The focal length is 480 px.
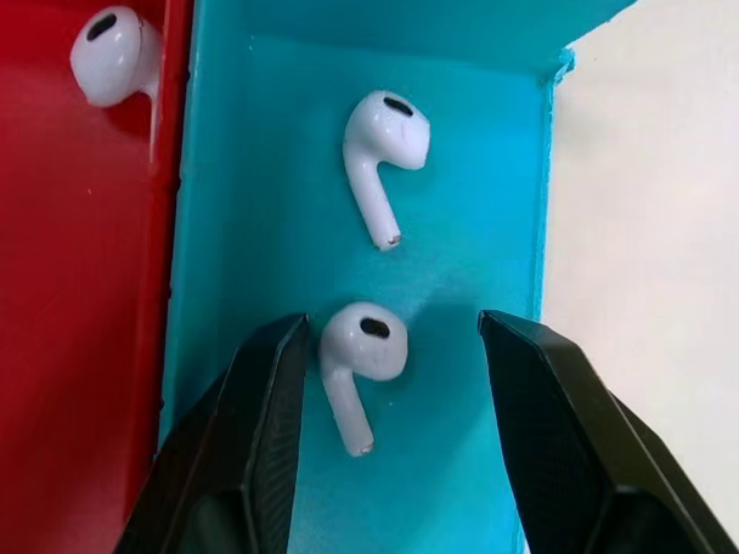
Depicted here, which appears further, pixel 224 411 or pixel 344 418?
pixel 344 418

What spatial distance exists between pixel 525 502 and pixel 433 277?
0.051 metres

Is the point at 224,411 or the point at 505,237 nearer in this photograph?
the point at 224,411

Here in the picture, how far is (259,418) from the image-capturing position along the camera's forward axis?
0.214 ft

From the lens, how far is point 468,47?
0.106 meters

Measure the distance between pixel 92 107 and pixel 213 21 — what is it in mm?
44

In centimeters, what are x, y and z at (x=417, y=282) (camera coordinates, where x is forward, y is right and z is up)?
(11.1, 1.1, -0.1)

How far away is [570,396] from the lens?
6.6 centimetres

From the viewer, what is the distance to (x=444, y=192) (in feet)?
0.369

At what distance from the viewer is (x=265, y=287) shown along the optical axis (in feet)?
0.345

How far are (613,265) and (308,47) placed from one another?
9.3 cm

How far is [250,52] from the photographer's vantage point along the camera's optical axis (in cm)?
10.7

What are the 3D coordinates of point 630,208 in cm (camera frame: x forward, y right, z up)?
(12.5, 6.8, 1.8)

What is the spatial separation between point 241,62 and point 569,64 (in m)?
0.074

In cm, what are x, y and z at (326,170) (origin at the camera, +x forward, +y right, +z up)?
(10.9, -1.0, 2.4)

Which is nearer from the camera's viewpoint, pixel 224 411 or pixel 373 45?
pixel 224 411

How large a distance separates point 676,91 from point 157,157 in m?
0.129

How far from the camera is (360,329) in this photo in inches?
3.80

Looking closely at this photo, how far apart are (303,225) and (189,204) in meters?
0.033

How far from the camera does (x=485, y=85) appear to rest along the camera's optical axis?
0.373ft

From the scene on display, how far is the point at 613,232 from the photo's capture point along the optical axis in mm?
125
